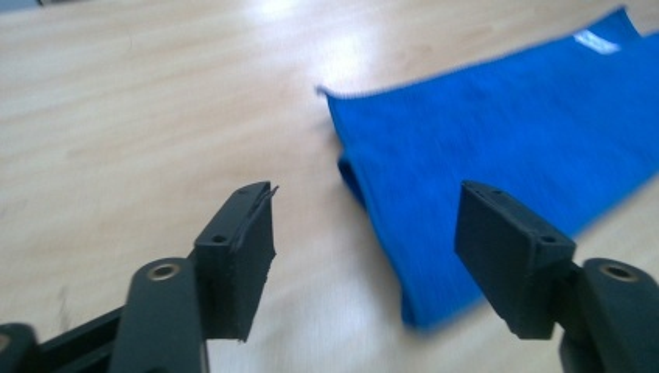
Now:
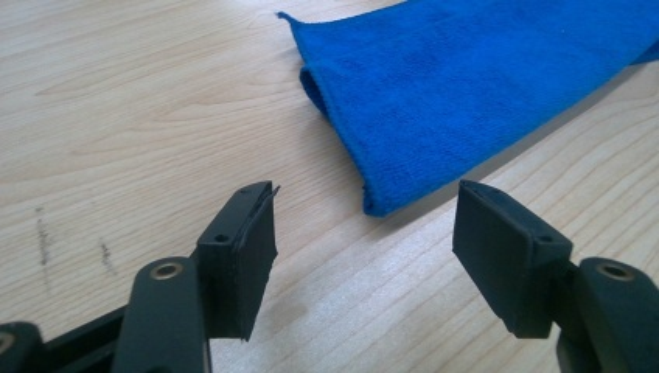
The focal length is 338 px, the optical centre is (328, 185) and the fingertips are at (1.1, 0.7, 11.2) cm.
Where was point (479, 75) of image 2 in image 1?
[516, 168]
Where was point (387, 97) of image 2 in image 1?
[424, 187]
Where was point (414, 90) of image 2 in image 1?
[451, 182]
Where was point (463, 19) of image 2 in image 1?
[498, 98]
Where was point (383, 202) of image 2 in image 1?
[424, 313]
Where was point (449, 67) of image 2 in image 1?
[486, 157]
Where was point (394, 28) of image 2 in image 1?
[429, 104]
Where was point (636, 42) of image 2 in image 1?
out of view
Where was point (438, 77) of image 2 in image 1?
[474, 168]
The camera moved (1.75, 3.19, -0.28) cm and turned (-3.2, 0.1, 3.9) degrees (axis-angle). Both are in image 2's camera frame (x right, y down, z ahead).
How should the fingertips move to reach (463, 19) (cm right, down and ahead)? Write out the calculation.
Match in image 1: (498, 98)
Lens distortion: small
Corrected for the turn = (498, 98) rotated by (3.2, -0.1, -3.9) degrees = (493, 66)
Shift in y = 66 - 19 = 47 px
Pixels from centre = 66 - 185 = -119 px
Depth = (focal length × move down - pixels from centre × move ahead) / shift = (338 × 3.19 - (-119) × (-0.28)) / 47 = (1078.22 - 33.32) / 47 = 1044.9 / 47 = 22.2 cm
Right of the camera ≈ 9.1 cm
Down from the camera ≈ -11.1 cm
Offset = (right, down, depth) - fingertips = (9.1, -11.1, 22.2) - (1.1, 0.7, 11.2) = (8.0, -11.8, 11.0) cm
Between the fingers? no
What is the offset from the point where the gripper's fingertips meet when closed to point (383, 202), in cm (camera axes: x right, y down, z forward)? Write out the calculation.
Match in image 1: (424, 313)
Lens distortion: small
Corrected for the turn = (424, 313) rotated by (3.2, -0.1, -3.9) degrees = (429, 285)
Shift in y = 285 - 202 = 83 px
Pixels from centre = 285 - 185 = 100 px
Depth = (focal length × move down - pixels from centre × move ahead) / shift = (338 × 3.19 - 100 × (-0.28)) / 83 = (1078.22 - (-28)) / 83 = 1106.22 / 83 = 13.3 cm
Right of the camera = (x - centre x) × depth / focal length = (383 - 328) × 13.3 / 338 = 2.2 cm
Down from the camera = (y - centre y) × depth / focal length = (202 - 185) × 13.3 / 338 = 0.7 cm
Offset = (right, down, depth) - fingertips = (2.2, 0.7, 13.3) - (1.1, 0.7, 11.2) = (1.1, 0.0, 2.1) cm
Between the fingers? no
